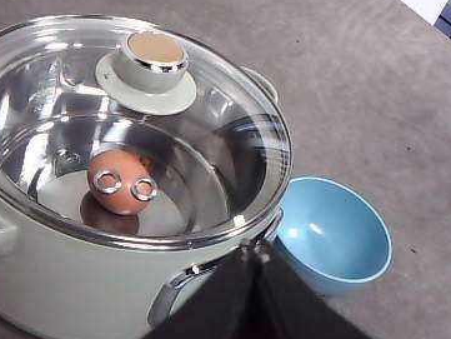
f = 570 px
Query: which direction does the lid seen at (63, 89) have to move sideways to be centered in the pic?
Result: right
Query: As seen in the frame, should the brown egg seen at (121, 183) be carried up or down to reach the lid seen at (63, 89)?
Result: up
Query: Determine whether the brown egg seen at (121, 183) lies to the right or left of the gripper in image coordinates.
Result: left
